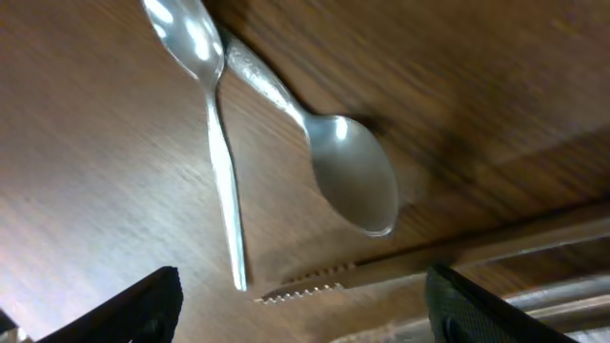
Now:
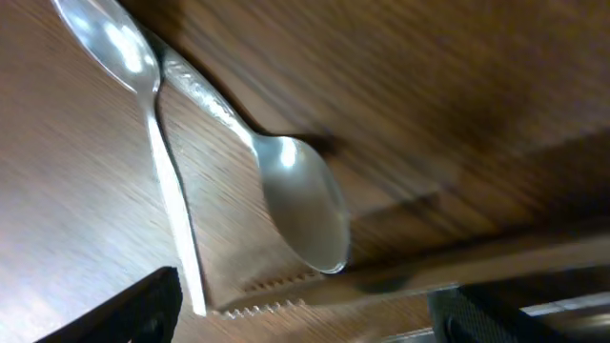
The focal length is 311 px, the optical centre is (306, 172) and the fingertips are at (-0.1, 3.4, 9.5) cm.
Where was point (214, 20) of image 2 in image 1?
[278, 13]
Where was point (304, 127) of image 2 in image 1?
[354, 108]
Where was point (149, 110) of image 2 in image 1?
[209, 95]
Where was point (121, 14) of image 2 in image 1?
[198, 8]
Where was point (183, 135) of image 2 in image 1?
[239, 118]
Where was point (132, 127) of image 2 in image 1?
[191, 111]
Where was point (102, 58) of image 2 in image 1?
[175, 47]
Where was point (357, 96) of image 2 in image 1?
[405, 79]
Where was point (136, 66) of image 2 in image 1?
[205, 54]
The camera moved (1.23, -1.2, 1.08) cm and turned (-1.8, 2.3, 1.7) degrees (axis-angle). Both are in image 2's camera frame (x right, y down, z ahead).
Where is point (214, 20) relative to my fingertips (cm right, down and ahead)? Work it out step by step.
Match in image 1: (278, 13)
Lens distortion: small
With the camera's turn undone = (278, 13) rotated by (1.8, -2.3, -1.7) degrees = (260, 1)
Disparity in x = 260 - 214 = 46 px
Pixels from centre = 260 - 306 = -46 px
Depth = (focal length * move right - pixels from centre * move ahead) / disparity = (311 * 1.23 - (-46) * 1.08) / 46 = (382.53 - (-49.68)) / 46 = 432.21 / 46 = 9.4 cm
Right of the camera = (x - centre x) * depth / focal length = (214 - 306) * 9.4 / 311 = -2.8 cm
Down from the camera = (y - centre y) * depth / focal length = (20 - 172) * 9.4 / 311 = -4.6 cm
From the fingertips = (right, down, depth) - fingertips = (-2.8, -4.6, 9.4) - (-0.1, 3.4, 9.5) = (-2.7, -8.0, -0.1) cm
Would the fingertips close on that exact spot? no
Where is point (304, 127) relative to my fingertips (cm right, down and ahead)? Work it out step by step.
Match in image 1: (354, 108)
Lens distortion: small
With the camera's turn undone = (354, 108) rotated by (1.8, -2.3, -1.7) degrees = (340, 97)
Disparity in x = 340 - 304 = 36 px
Pixels from centre = 340 - 306 = 34 px
Depth = (focal length * move right - pixels from centre * move ahead) / disparity = (311 * 1.23 - 34 * 1.08) / 36 = (382.53 - 36.72) / 36 = 345.81 / 36 = 9.6 cm
Right of the camera = (x - centre x) * depth / focal length = (304 - 306) * 9.6 / 311 = -0.1 cm
Down from the camera = (y - centre y) * depth / focal length = (127 - 172) * 9.6 / 311 = -1.4 cm
From the fingertips = (right, down, depth) - fingertips = (-0.1, -1.4, 9.6) - (-0.1, 3.4, 9.5) = (0.0, -4.8, 0.1) cm
Would the fingertips close on that exact spot? no
